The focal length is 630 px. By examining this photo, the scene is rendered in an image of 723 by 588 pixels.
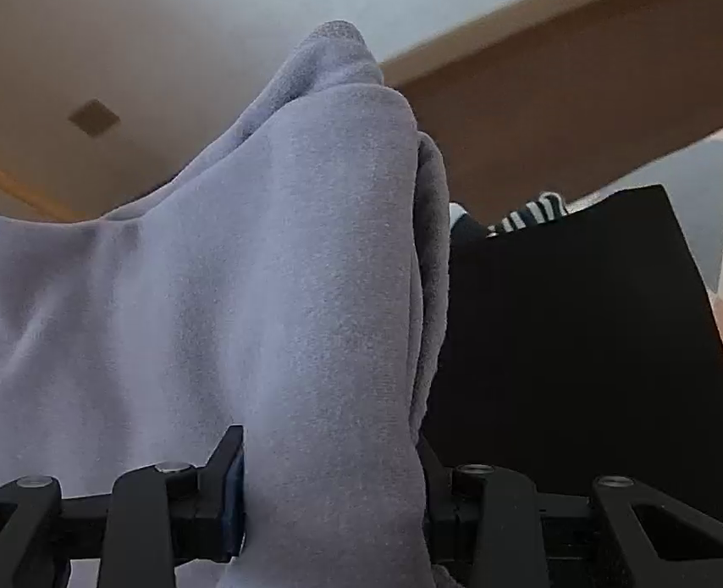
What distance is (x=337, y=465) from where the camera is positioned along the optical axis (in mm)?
98

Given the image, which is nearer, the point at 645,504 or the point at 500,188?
the point at 645,504

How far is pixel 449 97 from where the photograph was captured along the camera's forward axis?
123.7 cm

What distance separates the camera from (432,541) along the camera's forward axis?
93mm

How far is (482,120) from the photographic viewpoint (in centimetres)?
118.6

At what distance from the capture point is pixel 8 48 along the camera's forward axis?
1012mm

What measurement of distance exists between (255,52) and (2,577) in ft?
4.053

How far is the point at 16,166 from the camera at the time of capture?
50.92 inches

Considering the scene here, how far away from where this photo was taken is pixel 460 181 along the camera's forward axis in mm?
1161

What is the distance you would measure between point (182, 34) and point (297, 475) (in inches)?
46.02

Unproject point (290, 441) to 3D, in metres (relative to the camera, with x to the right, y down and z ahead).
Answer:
(-0.011, 0.024, 0.101)

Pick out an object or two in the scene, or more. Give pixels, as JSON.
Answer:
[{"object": "black garment", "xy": [591, 342]}]

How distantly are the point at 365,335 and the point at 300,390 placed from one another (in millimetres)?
14

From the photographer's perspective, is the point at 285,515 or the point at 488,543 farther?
the point at 285,515

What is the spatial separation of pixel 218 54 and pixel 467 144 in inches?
20.26

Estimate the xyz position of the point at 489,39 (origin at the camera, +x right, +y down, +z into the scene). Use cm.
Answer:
(27.2, -53.0, 123.5)

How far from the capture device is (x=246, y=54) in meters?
1.170

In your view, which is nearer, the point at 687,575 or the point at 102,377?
the point at 687,575
